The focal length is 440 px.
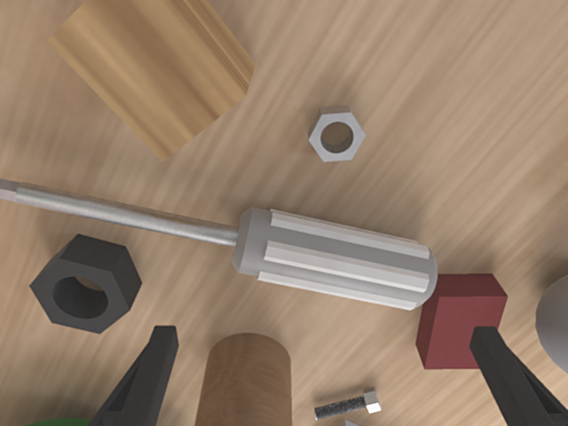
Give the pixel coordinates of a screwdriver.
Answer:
(274,246)

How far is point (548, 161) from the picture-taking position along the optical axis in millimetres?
155

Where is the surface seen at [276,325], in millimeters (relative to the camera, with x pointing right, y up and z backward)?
(-3, -49, -192)

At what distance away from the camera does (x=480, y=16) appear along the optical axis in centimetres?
13.2

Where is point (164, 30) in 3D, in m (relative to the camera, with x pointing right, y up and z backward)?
(-0.026, 0.040, -0.095)

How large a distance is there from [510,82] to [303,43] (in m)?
0.068

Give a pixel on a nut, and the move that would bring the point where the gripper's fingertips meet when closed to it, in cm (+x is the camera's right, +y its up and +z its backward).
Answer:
(342, 147), offset (0.9, 5.5, -2.9)

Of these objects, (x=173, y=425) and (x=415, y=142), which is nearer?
(x=415, y=142)

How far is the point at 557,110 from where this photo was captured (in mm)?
146

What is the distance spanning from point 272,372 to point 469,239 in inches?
3.76

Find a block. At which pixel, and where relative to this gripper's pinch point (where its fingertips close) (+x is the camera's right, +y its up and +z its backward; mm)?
(157,65), offset (-39, 67, 19)

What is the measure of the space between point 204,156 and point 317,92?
45 mm

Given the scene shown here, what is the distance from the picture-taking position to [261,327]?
0.193 metres

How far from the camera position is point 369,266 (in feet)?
0.483

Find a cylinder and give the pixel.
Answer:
(246, 383)

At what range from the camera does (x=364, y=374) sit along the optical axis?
0.207m

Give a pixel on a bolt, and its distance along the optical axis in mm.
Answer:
[351,404], 208 mm

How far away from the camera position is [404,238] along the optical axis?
16.6 cm

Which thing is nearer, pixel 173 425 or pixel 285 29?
pixel 285 29

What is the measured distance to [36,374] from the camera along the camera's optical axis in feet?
0.677

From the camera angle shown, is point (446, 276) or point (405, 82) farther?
point (446, 276)

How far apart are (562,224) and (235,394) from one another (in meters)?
0.141
